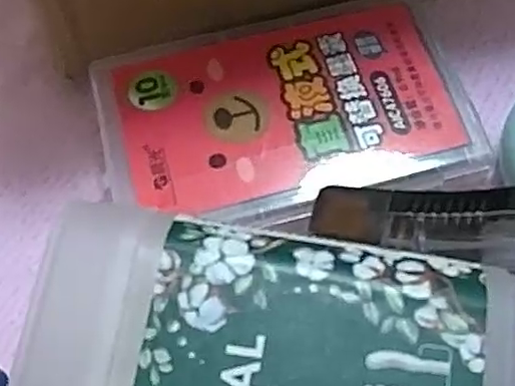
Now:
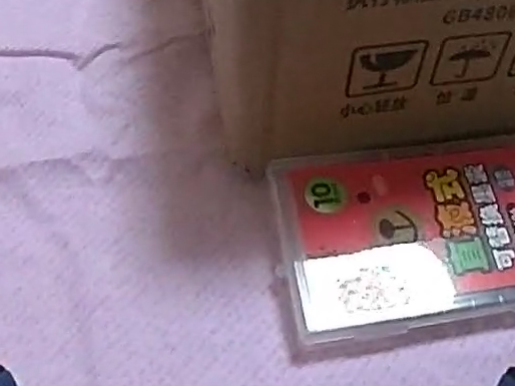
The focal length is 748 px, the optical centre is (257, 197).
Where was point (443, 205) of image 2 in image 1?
[291, 83]
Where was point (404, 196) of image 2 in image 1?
[244, 79]
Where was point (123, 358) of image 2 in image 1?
out of view
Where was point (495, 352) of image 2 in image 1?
hidden
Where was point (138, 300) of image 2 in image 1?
out of view
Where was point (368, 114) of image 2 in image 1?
out of view
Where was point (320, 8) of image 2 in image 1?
out of view
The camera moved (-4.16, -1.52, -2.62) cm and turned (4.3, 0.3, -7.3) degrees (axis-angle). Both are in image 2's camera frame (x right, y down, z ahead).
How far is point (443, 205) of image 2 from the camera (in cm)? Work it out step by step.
Match in image 1: (291, 83)
Lens distortion: small
With the camera's turn undone = (291, 83) rotated by (-4.3, -0.3, 7.3) degrees = (297, 145)
Disparity in x = 297 - 443 = -146 px
Pixels from centre = 297 - 257 = 40 px
Depth = (focal length × move right - pixels from centre × move ahead) / disparity = (748 × (-4.16) - 40 × (-2.62)) / (-146) = (-3111.68 - (-104.8)) / (-146) = -3006.88 / (-146) = 20.6 cm
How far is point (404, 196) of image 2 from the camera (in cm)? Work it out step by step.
Match in image 1: (244, 79)
Lens distortion: small
With the camera's turn undone = (244, 79) rotated by (-4.3, -0.3, 7.3) degrees = (252, 135)
Disparity in x = 252 - 404 = -152 px
Pixels from centre = 252 - 257 = -5 px
Depth = (focal length × move right - pixels from centre × move ahead) / disparity = (748 × (-4.16) - (-5) × (-2.62)) / (-152) = (-3111.68 - 13.1) / (-152) = -3124.78 / (-152) = 20.6 cm
